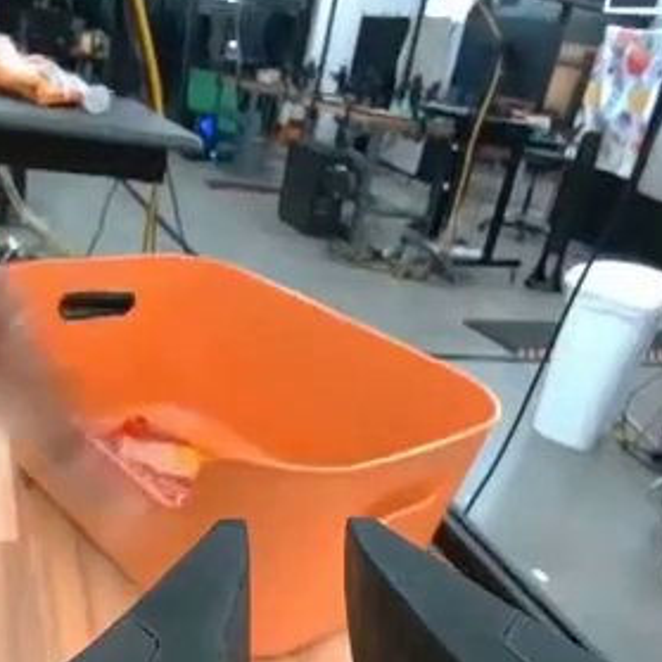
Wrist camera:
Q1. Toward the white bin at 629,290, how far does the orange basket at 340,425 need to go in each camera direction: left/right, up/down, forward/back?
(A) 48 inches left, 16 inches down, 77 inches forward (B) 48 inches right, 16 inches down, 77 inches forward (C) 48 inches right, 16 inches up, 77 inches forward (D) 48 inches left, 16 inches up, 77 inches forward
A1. C

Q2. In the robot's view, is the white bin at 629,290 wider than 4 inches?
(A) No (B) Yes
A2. B

